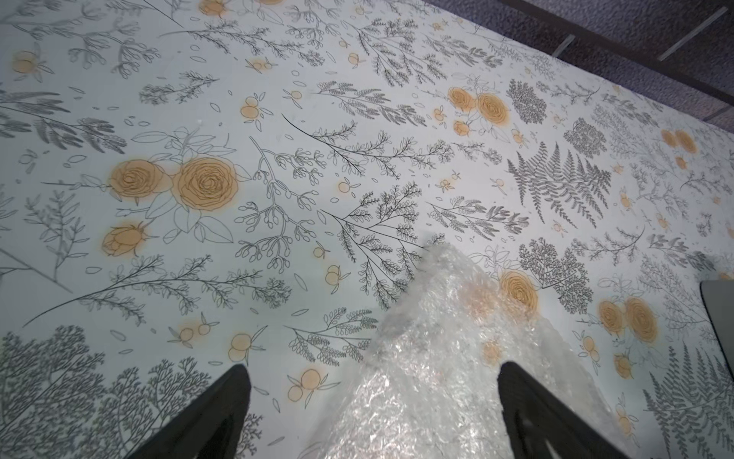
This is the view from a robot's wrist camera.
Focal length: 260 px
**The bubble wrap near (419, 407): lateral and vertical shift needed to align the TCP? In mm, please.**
32 millimetres right, 89 millimetres down.

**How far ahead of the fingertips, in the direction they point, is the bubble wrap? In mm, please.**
40 millimetres.

